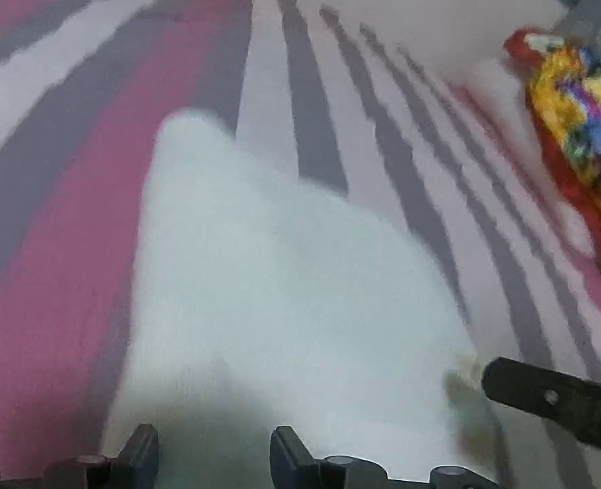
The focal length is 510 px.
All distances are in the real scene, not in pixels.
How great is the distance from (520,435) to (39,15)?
1.841 ft

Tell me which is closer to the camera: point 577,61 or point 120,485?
point 120,485

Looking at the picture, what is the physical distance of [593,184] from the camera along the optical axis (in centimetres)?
67.8

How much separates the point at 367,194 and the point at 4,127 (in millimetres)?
283

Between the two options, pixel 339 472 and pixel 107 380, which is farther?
pixel 107 380

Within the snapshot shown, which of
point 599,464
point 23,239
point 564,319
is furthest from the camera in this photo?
point 564,319

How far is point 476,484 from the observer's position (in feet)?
0.292

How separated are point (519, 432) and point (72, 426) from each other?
262mm

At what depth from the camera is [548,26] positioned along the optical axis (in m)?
1.147

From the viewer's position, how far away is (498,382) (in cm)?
23.6

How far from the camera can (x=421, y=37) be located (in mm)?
1154

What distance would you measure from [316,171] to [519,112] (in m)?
0.657

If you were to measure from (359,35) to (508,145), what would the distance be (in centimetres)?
38.7

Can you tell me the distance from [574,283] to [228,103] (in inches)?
17.65

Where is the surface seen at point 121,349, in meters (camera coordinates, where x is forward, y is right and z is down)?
(0.196, -0.073, 0.043)

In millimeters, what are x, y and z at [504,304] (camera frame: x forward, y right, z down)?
(403, 174, 45)

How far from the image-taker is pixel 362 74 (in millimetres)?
762

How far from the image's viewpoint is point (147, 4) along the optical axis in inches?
24.03

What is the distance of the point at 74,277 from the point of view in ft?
0.699

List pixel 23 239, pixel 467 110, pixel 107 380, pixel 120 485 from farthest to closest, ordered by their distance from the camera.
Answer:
pixel 467 110 → pixel 23 239 → pixel 107 380 → pixel 120 485

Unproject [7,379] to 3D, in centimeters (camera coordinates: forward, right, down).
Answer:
(16.1, -10.8, 4.8)

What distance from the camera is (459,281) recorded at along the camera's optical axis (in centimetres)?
38.8
